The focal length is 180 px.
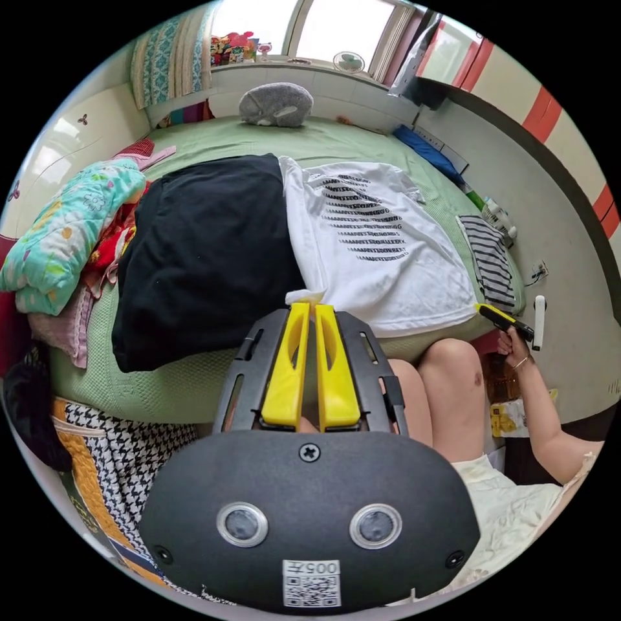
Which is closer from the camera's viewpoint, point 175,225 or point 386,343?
point 175,225

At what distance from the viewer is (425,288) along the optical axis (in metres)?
0.445

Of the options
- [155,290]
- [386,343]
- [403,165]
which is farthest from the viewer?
[403,165]

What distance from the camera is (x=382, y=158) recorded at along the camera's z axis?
786 mm

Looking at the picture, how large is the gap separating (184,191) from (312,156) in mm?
637

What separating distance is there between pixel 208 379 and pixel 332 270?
0.342 meters

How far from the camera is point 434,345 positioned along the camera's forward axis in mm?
421

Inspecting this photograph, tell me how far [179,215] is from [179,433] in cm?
70.5

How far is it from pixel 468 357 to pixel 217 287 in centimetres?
54.1

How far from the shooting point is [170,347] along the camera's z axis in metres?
0.204

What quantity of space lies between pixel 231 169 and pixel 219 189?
8.0 centimetres

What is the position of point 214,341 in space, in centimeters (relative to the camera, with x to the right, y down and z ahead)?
(-14.3, 3.7, 23.8)

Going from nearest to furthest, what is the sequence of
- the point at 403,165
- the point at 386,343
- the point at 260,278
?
the point at 260,278, the point at 386,343, the point at 403,165

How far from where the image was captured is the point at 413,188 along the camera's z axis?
2.154ft

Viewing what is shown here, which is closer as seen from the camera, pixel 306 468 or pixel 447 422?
pixel 306 468

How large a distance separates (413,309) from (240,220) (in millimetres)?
418

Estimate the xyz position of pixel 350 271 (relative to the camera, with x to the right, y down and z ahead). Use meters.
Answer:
(0.085, -0.101, 0.404)

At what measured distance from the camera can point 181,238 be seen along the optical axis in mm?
222

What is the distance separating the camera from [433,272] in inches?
18.87

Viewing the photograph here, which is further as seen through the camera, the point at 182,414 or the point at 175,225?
the point at 182,414

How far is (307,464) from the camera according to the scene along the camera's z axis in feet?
0.149

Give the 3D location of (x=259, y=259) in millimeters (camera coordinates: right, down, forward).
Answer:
(-90, -93, 284)

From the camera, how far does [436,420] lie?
31.8 centimetres
